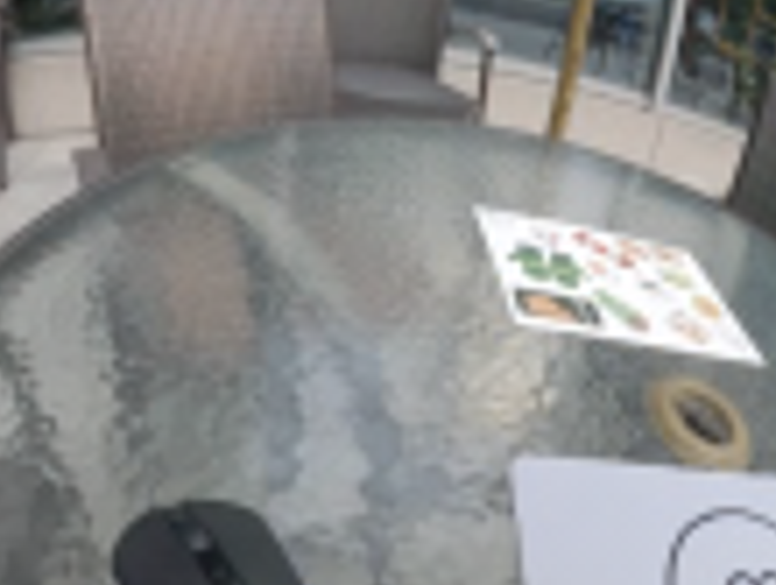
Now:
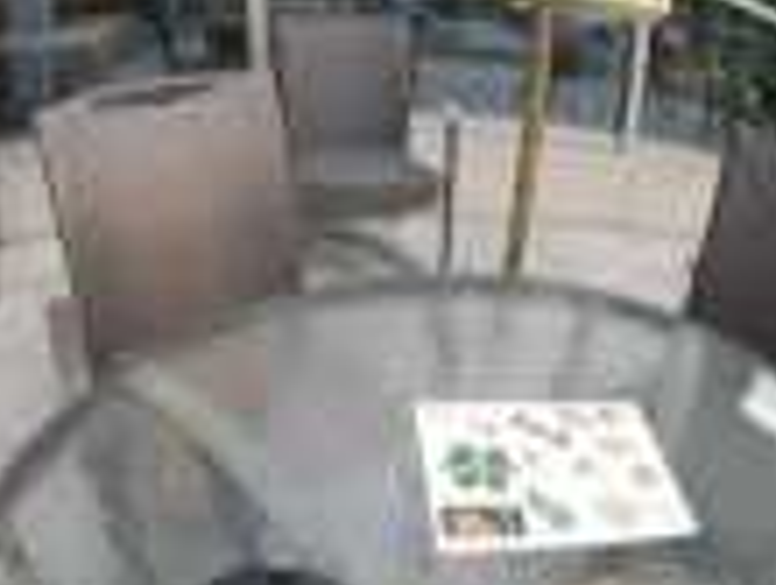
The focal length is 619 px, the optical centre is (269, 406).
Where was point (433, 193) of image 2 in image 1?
[464, 116]
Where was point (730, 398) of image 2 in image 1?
[775, 278]
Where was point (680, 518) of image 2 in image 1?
[747, 349]
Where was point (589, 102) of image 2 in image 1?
[618, 69]
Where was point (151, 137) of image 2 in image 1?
[194, 7]
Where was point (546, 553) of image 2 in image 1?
[625, 344]
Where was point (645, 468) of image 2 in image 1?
[707, 303]
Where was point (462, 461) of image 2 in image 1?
[529, 257]
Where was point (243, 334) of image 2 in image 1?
[293, 141]
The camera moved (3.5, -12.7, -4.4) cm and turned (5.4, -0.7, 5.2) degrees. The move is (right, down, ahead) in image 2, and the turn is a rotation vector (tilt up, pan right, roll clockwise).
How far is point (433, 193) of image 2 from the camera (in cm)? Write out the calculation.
In image 1: (464, 116)
Lens distortion: too large to triangulate
Estimated depth: about 192.2 cm
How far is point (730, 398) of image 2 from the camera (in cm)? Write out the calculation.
In image 1: (775, 278)
Lens distortion: too large to triangulate
Estimated depth: about 50.5 cm
